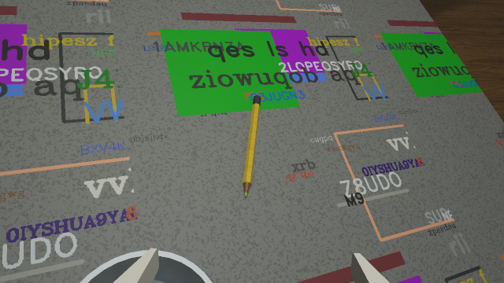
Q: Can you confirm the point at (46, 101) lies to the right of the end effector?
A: Nope
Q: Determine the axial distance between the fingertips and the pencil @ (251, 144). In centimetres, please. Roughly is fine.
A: 23 cm
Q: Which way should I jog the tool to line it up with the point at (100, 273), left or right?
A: Left
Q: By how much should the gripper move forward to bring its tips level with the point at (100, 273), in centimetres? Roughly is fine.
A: 4 cm
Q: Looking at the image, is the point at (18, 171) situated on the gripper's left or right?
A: Left
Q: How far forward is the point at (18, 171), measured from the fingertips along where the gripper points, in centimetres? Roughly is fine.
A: 15 cm
